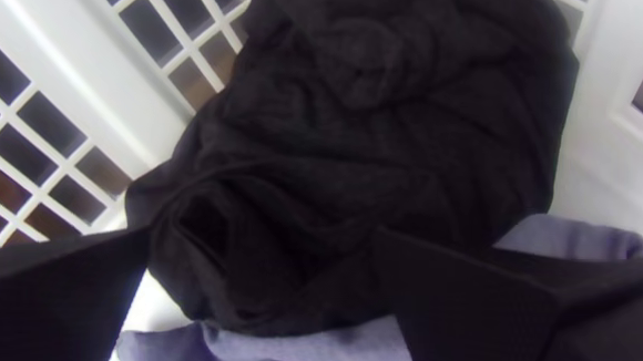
**Which one is closer up, the spot at 589,158 or the spot at 531,6?**
The spot at 531,6.

**How much distance separates the camera from the spot at 523,161 in centimetres?**
15.5 cm.

**Can you estimate how far the spot at 523,161 is from the spot at 531,6 in centimetres?**
7.3 cm.

**Tell me the distance from the viewpoint to the spot at 522,51. Report lengths in centimetres.**
15.6 cm.

**Can you tell if the spot at 135,78 is more than 7.1 cm away from the camera? (Y/N)**
Y.

**Guess how far the spot at 162,85 is from the lens. Report lengths in centimetres.**
16.7 cm.

